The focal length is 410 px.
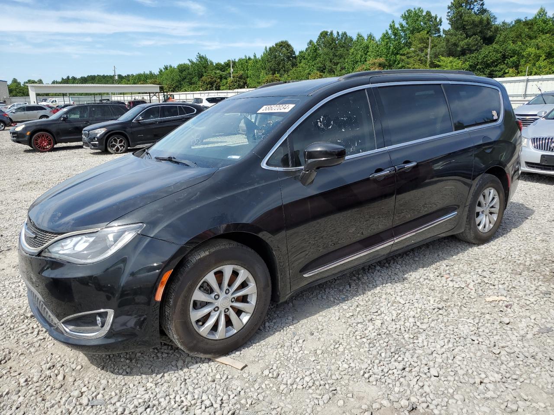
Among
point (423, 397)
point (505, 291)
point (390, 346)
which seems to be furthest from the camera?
point (505, 291)

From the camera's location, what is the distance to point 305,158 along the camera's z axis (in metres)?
3.01

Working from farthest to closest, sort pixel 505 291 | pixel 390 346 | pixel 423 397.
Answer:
pixel 505 291
pixel 390 346
pixel 423 397

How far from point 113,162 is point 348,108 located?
227cm

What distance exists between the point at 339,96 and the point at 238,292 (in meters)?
1.81

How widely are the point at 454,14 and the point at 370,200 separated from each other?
72.4 meters

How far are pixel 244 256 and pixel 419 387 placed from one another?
138 centimetres

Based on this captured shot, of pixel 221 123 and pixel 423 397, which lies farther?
pixel 221 123

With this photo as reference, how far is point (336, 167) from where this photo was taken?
3.29 metres

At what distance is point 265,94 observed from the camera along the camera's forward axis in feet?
12.6

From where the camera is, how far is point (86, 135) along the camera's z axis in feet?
45.1

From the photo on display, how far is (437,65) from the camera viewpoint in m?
62.1

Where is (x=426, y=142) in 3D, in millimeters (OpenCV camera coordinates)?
(1420, -621, 3916)

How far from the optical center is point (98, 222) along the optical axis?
2.55 metres

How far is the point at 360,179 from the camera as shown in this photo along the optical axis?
134 inches

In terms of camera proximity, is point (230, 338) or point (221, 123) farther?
point (221, 123)

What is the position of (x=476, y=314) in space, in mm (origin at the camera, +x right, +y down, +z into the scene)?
(1619, 872, 3354)

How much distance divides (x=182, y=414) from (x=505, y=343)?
2.28 meters

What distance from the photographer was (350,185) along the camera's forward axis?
333 cm

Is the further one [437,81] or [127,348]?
[437,81]

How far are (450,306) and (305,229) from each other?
147 cm

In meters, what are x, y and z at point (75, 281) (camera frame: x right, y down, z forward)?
(-1.20, 0.44, 2.45)

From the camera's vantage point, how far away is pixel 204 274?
2.67 m
